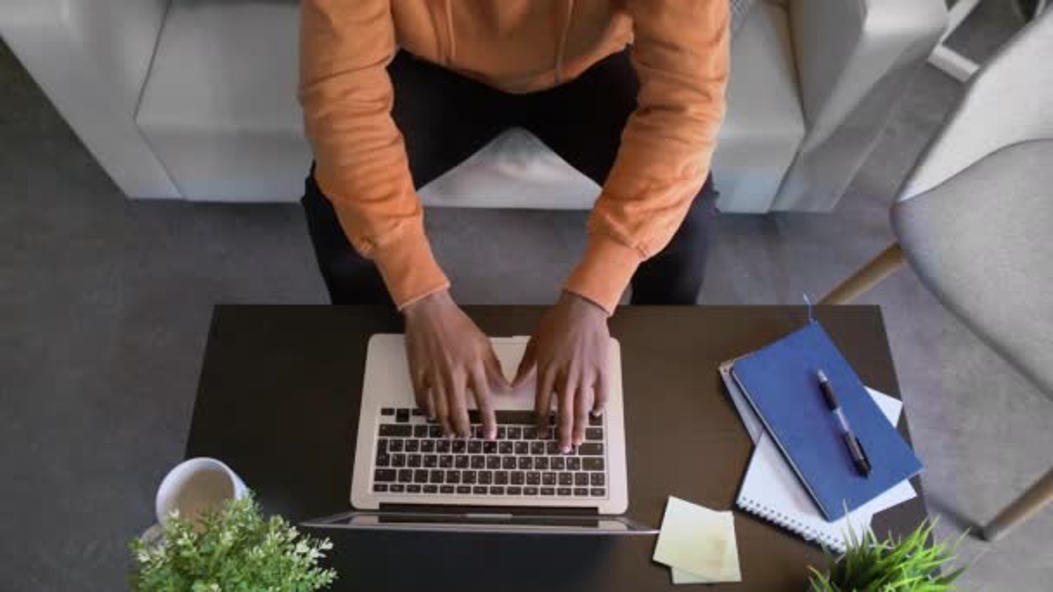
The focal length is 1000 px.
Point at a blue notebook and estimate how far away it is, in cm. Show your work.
Pixel: (818, 426)
Edge pixels: (766, 347), (878, 494)
Span in pixels = sqrt((878 - 766)**2 + (494 - 347)**2) = 185 px
Physical span ~ 22.6 cm
Depth = focal length * physical span / span in pixels = 1000 * 22.6 / 185 = 122.2 cm
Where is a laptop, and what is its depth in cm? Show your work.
Pixel: (482, 466)
Edge pixels: (357, 445), (624, 476)
Span in pixels = sqrt((624 - 357)**2 + (476 - 445)**2) = 269 px
Physical span ~ 31.8 cm
Depth = focal length * physical span / span in pixels = 1000 * 31.8 / 269 = 118.2 cm
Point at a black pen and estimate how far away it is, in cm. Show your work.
Pixel: (844, 424)
Edge pixels: (818, 371), (868, 475)
Span in pixels = sqrt((868 - 818)**2 + (475 - 371)**2) = 115 px
Physical span ~ 13.7 cm
Depth = focal length * physical span / span in pixels = 1000 * 13.7 / 115 = 119.1 cm
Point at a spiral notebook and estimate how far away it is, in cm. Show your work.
Pixel: (797, 502)
Edge pixels: (738, 494), (913, 489)
Span in pixels = sqrt((913 - 738)**2 + (494 - 489)**2) = 175 px
Physical span ~ 20.6 cm
Depth = focal length * physical span / span in pixels = 1000 * 20.6 / 175 = 117.7 cm
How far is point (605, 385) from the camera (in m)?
1.214
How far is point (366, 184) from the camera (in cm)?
126.3
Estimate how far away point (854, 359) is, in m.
1.279
